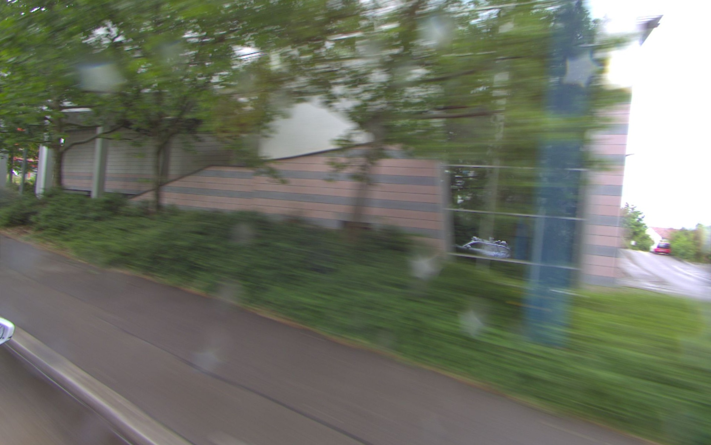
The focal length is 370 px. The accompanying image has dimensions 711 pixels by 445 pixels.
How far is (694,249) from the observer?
41.6 m

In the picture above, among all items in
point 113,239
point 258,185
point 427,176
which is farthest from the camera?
point 258,185

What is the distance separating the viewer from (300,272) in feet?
18.2

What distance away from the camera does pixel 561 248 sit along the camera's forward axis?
3.80 m

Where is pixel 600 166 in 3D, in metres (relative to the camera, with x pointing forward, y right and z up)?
(6.46, 4.31, 1.12)

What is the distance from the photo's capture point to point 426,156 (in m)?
3.95

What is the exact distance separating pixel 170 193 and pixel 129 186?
10047 millimetres

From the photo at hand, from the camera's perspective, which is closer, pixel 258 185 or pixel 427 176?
pixel 427 176

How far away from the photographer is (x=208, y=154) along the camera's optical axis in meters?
19.5

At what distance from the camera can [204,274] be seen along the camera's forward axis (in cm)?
607

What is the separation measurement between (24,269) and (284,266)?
462 centimetres

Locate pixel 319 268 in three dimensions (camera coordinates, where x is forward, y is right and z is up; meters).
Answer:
(5.51, -0.57, -0.53)

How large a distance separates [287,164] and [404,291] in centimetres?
934

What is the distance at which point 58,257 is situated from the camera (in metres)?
7.46

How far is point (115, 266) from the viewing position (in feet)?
22.7

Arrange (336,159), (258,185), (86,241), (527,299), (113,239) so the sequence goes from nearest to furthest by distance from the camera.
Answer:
(527,299) < (113,239) < (86,241) < (336,159) < (258,185)

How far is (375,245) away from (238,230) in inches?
101

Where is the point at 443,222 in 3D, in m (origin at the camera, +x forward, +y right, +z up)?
(10.82, 2.55, 0.28)

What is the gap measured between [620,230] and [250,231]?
898cm

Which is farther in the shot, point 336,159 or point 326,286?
point 336,159

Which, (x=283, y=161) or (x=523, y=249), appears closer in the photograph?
(x=523, y=249)

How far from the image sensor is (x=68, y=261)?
23.6ft

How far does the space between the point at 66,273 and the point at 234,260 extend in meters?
3.00
